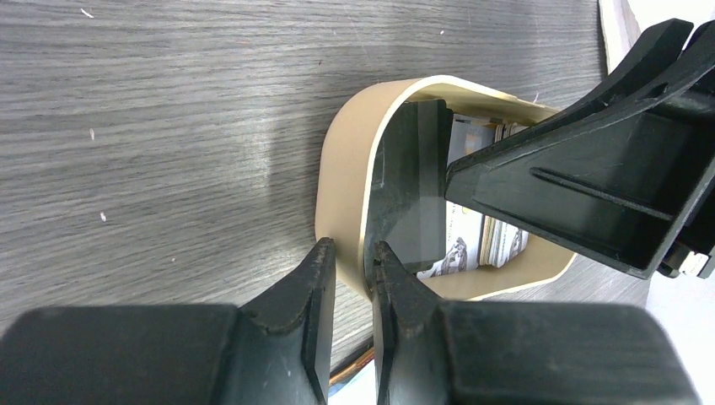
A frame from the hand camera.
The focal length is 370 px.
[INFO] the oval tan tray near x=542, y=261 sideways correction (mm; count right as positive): 122
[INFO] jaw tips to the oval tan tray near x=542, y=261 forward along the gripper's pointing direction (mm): 39
